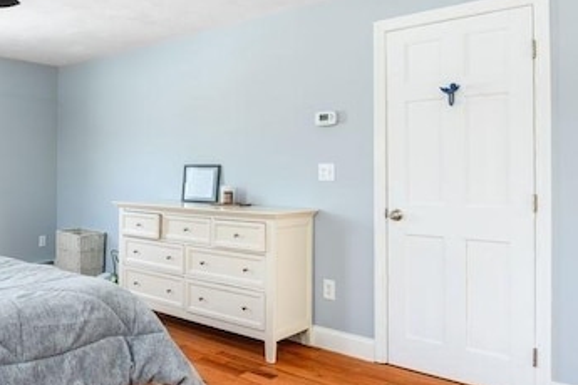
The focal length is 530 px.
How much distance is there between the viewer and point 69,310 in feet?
4.84

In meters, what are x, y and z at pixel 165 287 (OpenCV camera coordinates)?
(-0.89, 0.67, 3.70)

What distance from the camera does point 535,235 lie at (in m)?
2.87

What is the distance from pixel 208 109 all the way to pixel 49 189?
2263 mm

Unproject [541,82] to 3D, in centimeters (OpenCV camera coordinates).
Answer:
(119, -53, 283)

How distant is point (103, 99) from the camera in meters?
4.84

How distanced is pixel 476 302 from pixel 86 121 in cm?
378

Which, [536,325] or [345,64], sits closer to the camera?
[536,325]

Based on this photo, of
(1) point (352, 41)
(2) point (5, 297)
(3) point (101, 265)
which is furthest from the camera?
(3) point (101, 265)

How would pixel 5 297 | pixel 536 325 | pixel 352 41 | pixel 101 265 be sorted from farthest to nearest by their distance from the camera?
pixel 101 265, pixel 352 41, pixel 536 325, pixel 5 297

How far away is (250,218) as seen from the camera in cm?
326

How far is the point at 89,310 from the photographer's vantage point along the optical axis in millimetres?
1521

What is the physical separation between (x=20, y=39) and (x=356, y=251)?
3174 millimetres

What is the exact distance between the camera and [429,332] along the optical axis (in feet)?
10.4

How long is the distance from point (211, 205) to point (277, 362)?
4.02 feet

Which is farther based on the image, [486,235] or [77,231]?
[77,231]

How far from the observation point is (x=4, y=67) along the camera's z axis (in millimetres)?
4761

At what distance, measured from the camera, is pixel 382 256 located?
10.8 ft

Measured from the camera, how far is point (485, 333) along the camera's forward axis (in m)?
3.01

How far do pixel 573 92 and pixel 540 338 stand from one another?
3.91 ft

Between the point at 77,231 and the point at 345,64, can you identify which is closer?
the point at 345,64

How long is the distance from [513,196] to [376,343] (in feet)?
3.74

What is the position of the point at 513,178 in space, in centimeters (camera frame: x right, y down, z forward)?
(110, -7, 292)
